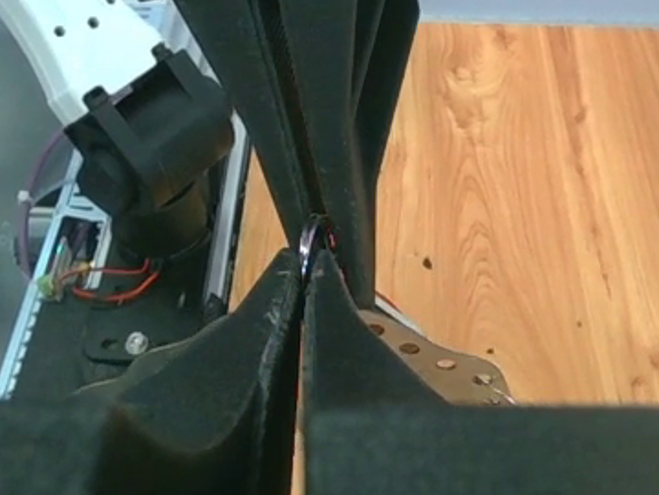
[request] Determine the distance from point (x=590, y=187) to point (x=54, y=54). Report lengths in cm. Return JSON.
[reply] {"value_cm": 38.1}
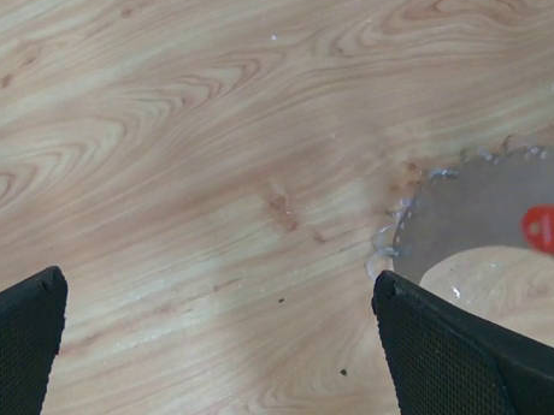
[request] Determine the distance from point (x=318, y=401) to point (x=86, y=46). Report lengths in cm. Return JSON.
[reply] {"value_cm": 28.7}
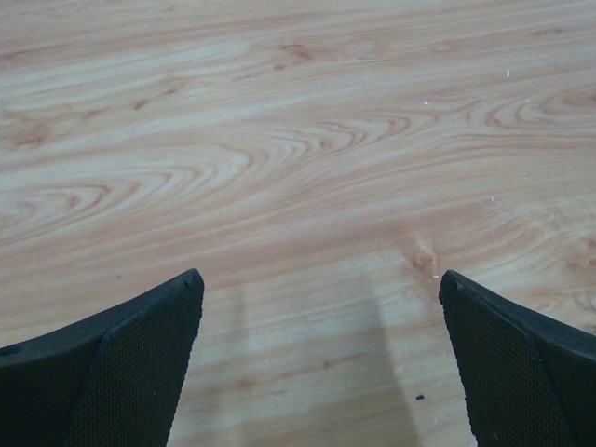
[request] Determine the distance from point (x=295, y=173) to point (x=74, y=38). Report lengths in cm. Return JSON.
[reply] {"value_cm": 21.0}
